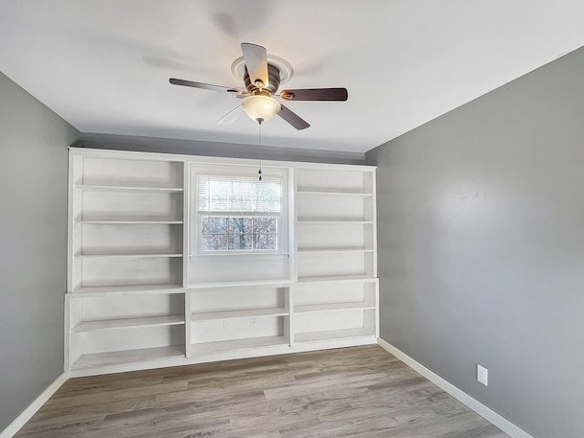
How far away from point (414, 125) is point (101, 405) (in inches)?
150

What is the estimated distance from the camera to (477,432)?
81.5 inches

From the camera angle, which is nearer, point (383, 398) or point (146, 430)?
point (146, 430)

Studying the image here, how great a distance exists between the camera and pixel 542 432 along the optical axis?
186 cm

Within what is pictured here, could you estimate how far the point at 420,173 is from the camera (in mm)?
2964

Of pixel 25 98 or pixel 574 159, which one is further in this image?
pixel 25 98

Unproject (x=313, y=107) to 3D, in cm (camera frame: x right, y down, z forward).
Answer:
(18, -96, 250)

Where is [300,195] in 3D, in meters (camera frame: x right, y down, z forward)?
(0.11, -0.30, 3.66)

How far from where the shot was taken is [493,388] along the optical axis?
2.17 metres

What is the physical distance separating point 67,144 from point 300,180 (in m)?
2.49

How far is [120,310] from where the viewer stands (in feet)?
10.3

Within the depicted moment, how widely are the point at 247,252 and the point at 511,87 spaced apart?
113 inches

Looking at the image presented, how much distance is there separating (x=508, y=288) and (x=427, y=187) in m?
1.16

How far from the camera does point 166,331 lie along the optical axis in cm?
328

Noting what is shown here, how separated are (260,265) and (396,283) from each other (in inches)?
63.6

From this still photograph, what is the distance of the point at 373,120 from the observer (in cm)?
280

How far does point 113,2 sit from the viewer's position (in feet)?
4.31

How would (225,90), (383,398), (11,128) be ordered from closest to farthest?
(225,90) → (11,128) → (383,398)

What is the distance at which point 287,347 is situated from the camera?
133 inches

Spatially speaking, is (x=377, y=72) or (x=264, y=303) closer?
(x=377, y=72)

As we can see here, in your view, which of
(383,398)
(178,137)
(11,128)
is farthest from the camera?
(178,137)

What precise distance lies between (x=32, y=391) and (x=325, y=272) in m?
2.97

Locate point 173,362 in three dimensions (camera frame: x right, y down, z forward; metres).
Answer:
(-1.27, 1.53, 3.05)
